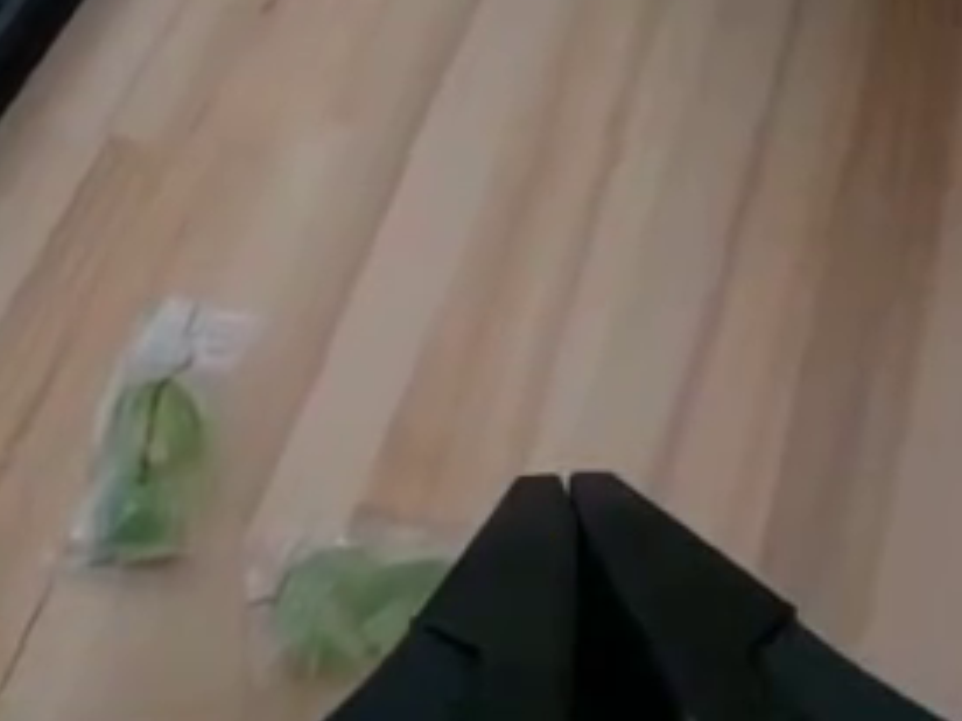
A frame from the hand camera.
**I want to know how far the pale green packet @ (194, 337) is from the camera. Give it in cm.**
Roughly 28.8 cm

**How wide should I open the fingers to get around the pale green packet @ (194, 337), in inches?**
Roughly 1.1 in

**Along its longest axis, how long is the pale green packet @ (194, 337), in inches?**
Roughly 2.7 in

